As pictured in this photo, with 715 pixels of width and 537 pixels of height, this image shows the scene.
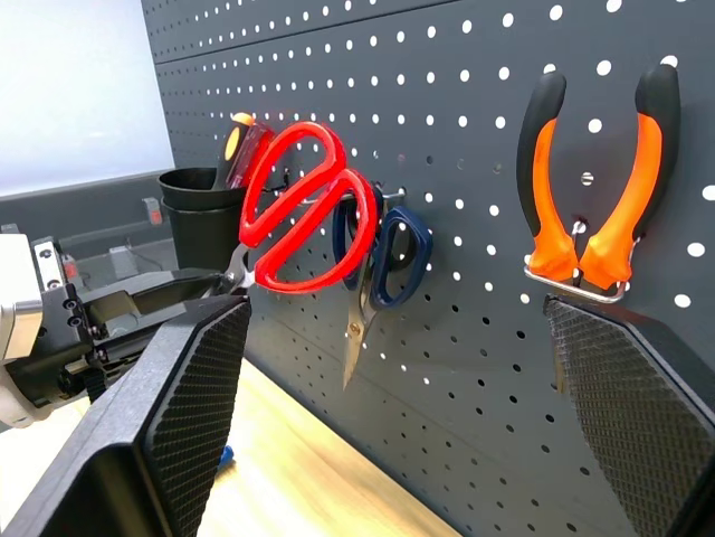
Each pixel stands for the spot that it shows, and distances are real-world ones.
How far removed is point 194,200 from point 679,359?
1.152ft

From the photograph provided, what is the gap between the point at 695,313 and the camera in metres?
0.181

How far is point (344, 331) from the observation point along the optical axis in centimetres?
40.4

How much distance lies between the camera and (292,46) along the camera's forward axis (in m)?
0.327

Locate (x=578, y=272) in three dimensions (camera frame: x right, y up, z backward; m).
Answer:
(0.102, -0.001, -0.198)

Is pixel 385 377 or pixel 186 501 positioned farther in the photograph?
pixel 385 377

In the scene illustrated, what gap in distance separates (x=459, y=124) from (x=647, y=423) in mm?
198

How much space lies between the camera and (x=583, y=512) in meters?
0.260

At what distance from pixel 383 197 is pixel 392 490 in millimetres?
274

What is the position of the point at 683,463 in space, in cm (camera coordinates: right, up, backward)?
(4.8, -2.8, -6.3)

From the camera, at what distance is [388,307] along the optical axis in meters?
0.299

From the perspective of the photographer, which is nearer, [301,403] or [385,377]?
[385,377]

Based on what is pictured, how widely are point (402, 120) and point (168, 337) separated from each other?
0.227m

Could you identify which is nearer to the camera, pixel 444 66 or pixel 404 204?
pixel 444 66

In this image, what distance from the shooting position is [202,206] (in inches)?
14.35

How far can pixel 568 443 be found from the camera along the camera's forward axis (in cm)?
25.3

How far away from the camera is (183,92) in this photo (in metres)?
0.510

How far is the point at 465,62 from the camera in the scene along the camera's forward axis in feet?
0.739

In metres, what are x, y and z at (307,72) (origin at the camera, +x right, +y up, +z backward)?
(-0.033, 0.145, -0.323)

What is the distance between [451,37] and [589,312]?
0.620ft

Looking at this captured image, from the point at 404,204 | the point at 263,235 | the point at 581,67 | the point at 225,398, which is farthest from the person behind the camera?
the point at 404,204

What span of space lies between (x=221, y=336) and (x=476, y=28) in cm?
20.4

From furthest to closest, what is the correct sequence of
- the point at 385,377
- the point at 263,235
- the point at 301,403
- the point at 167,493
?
the point at 301,403 > the point at 385,377 > the point at 263,235 > the point at 167,493
